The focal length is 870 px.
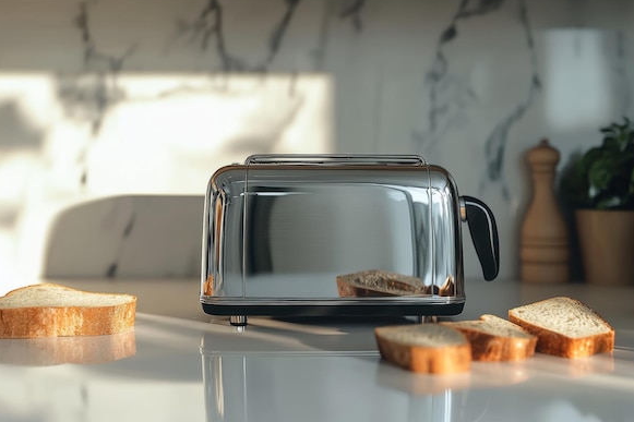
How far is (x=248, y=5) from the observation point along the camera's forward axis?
1624 mm

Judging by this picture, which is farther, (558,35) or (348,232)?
(558,35)

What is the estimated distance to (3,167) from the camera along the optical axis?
161 centimetres

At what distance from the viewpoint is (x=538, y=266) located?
1591 mm

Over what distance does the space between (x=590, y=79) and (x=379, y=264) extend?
2.70 feet

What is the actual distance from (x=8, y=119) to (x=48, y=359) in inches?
33.2

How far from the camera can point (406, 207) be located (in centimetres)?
104

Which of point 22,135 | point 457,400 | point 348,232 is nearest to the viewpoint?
point 457,400

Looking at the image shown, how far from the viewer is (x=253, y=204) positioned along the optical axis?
1038 millimetres

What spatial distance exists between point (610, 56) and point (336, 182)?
84 centimetres

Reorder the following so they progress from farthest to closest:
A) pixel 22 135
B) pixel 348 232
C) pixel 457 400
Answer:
pixel 22 135 → pixel 348 232 → pixel 457 400

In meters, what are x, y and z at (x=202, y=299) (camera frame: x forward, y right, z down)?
(1.04, -0.14, 0.11)

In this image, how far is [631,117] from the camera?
1650 mm

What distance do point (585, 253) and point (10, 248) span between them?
1057 mm

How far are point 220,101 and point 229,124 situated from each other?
0.05 m

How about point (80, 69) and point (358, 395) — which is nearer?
point (358, 395)

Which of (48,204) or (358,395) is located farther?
(48,204)

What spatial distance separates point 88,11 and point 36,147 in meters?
0.27

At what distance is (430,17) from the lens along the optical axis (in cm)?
164

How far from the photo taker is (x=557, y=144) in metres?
1.64

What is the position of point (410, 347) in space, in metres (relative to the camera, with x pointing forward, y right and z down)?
(0.82, 0.09, 0.13)

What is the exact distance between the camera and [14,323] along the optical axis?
3.30ft

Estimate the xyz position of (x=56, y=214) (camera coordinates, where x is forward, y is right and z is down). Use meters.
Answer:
(1.62, -0.48, 0.01)
